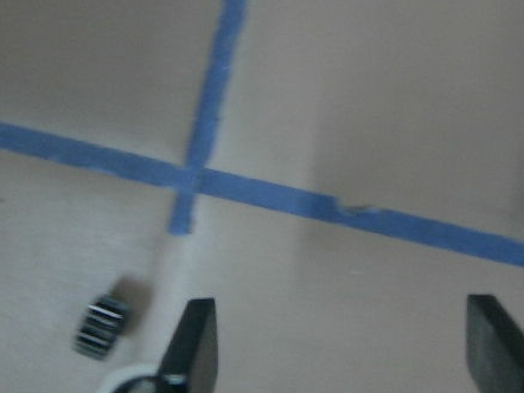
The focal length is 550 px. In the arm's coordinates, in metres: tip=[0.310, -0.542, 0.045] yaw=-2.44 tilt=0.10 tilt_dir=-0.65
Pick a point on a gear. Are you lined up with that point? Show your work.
Gear: at (103, 324)
Spot straight below the gripper: (333, 271)
Error right in the picture: about -0.086 m
Error up in the picture: about -0.019 m
Picture right, in the arm's axes = (cos(yaw), sin(yaw)) = (cos(-2.44), sin(-2.44)) = (-0.764, -0.645)
Picture up, in the arm's axes = (-sin(yaw), cos(yaw)) = (0.645, -0.764)
Move = error right * picture right + error up * picture up = -0.086 * (-0.764, -0.645) + (-0.019) * (0.645, -0.764) = (0.053, 0.070) m
New position = tip + move = (0.310, -0.542) + (0.053, 0.070) = (0.363, -0.472) m
Distance to move = sqrt(0.053^2 + 0.070^2) = 0.088 m
Lined up (within 0.02 m)? 0.088 >= 0.02, so no
